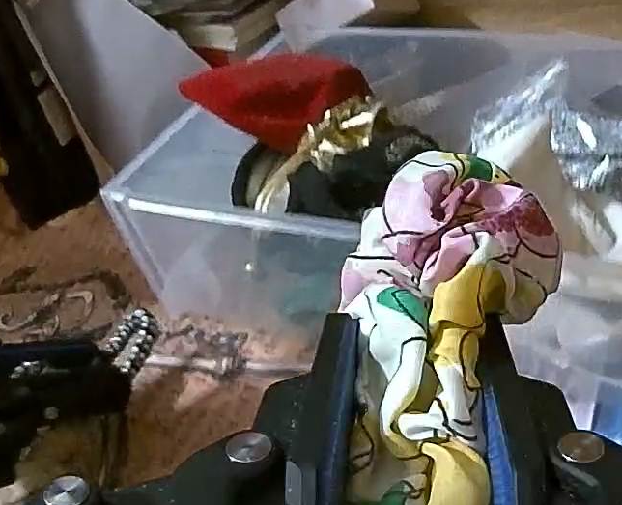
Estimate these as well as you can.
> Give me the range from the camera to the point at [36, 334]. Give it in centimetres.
29.9cm
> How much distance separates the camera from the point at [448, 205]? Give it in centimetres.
11.4cm
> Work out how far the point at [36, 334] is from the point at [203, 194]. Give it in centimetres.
12.4cm
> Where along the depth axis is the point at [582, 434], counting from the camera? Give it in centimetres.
7.8cm
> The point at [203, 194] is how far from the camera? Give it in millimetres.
283mm
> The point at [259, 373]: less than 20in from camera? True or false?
True
